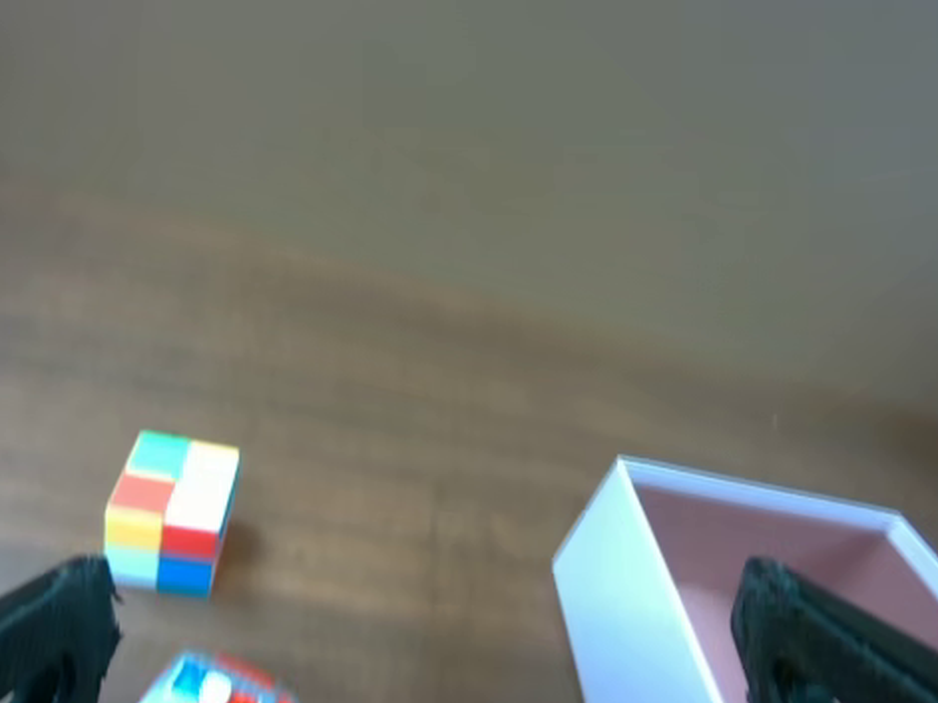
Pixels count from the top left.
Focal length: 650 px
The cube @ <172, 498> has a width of 5 centimetres.
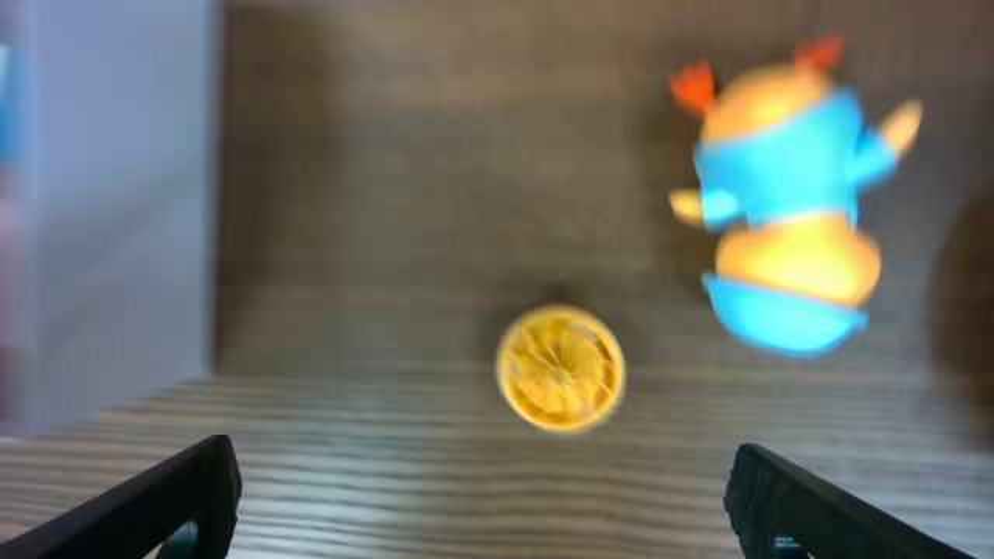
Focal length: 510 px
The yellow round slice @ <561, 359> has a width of 5 centimetres.
